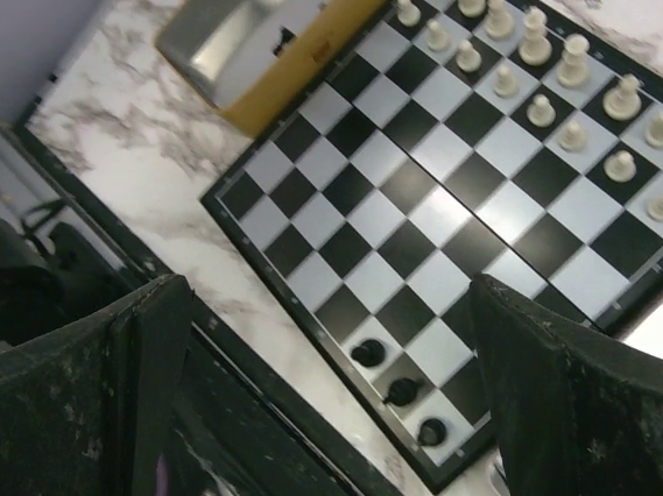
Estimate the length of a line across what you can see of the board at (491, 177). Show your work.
Physical size ≈ 28.0 cm
Opposite edges: (320, 349), (618, 51)
Size in the image = sqrt((618 - 320)^2 + (349 - 51)^2) = 421 px
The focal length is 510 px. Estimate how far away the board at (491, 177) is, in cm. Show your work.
Depth = focal length * physical size / size in the image = 510 * 28.0 / 421 = 33.9 cm
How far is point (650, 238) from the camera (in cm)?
29.5
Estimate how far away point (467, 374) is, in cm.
31.3
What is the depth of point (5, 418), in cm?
6.7
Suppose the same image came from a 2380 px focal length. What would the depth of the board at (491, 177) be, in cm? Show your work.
Depth = focal length * physical size / size in the image = 2380 * 28.0 / 421 = 158.3 cm
